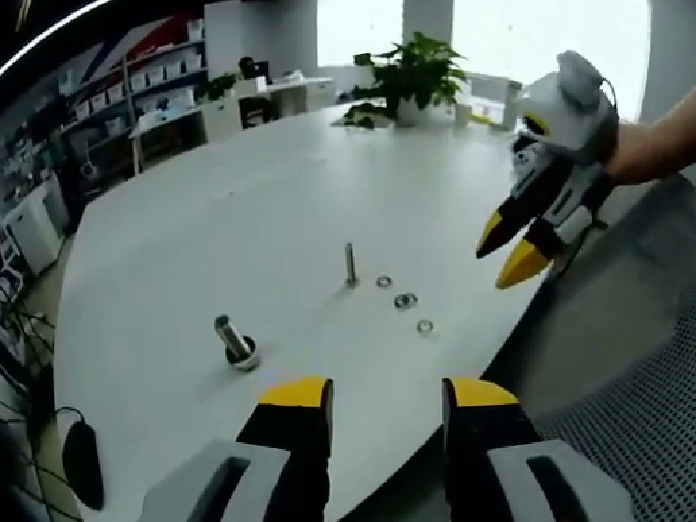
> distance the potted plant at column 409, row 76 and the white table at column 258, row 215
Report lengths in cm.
68.7 centimetres
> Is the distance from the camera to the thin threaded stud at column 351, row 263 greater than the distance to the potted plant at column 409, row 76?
no
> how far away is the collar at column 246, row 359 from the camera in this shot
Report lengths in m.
0.271 metres
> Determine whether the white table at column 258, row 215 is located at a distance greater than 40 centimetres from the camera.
yes
